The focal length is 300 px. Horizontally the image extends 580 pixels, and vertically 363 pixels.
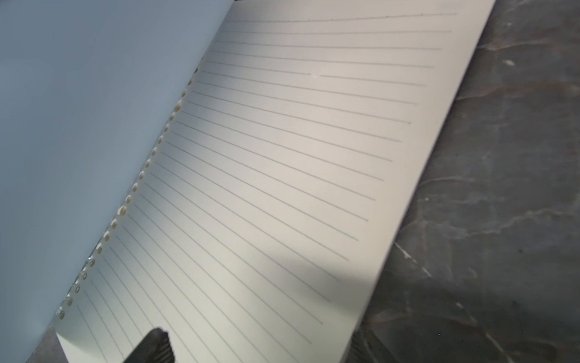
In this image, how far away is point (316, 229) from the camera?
0.447ft

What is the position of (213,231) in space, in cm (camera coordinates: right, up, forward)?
(-4.3, -2.5, 16.3)

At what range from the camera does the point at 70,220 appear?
13.2 centimetres

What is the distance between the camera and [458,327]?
104 mm

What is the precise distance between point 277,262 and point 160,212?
0.09 metres

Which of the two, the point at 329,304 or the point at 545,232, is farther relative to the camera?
the point at 329,304

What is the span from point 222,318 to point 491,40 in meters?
0.16

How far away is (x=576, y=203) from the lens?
0.328 ft

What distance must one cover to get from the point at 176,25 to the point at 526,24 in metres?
0.14

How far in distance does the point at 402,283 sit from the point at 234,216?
0.279 feet

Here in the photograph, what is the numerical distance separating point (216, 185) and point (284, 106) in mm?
57

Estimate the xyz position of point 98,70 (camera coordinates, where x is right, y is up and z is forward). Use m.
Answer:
(-0.074, 0.040, 0.108)

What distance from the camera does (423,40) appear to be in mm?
141

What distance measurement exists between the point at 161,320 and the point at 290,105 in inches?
5.12

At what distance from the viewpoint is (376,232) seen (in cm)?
12.4

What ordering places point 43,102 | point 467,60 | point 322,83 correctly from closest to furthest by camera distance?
1. point 43,102
2. point 467,60
3. point 322,83

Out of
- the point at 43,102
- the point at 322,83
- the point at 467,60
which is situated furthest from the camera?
the point at 322,83

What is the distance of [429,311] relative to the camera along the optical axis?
109mm

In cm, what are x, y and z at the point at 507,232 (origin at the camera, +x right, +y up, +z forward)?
(6.9, -1.5, 10.6)

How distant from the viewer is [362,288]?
0.12 metres

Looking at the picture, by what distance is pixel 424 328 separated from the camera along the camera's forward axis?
108 mm
